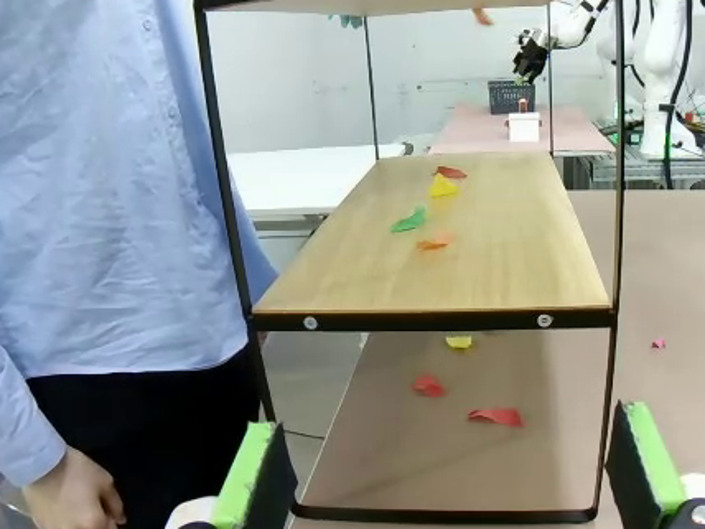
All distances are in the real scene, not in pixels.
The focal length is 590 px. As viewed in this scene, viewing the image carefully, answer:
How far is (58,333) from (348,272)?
0.853ft

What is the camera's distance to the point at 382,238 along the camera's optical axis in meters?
0.420

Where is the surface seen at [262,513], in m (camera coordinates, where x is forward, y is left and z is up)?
(0.113, 0.019, -0.050)

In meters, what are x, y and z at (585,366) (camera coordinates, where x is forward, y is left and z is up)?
(0.513, -0.214, -0.095)

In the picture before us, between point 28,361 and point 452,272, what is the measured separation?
1.145 feet

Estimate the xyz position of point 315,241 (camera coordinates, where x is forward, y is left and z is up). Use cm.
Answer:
(43.2, 2.7, 1.7)

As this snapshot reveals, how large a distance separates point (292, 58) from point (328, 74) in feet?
1.422

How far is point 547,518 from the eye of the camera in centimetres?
35.0

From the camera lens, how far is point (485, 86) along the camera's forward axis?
3300 mm

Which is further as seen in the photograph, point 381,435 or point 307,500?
point 381,435

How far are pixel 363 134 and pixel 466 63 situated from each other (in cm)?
75.7

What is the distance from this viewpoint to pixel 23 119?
0.406 meters

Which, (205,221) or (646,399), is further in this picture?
(205,221)

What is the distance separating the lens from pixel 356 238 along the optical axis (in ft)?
1.399

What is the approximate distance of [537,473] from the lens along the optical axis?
0.395 m

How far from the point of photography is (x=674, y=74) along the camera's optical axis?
5.481 feet

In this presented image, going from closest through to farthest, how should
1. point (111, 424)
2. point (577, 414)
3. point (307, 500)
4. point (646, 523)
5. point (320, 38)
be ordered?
point (646, 523), point (307, 500), point (577, 414), point (111, 424), point (320, 38)

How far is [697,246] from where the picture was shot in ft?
2.392

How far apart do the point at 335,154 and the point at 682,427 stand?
1258mm

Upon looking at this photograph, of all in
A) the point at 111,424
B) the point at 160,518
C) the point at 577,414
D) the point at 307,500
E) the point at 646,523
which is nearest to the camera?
the point at 646,523

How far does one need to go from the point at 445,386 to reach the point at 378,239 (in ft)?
0.575

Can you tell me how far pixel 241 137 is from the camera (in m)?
2.555

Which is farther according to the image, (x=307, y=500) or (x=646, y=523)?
(x=307, y=500)
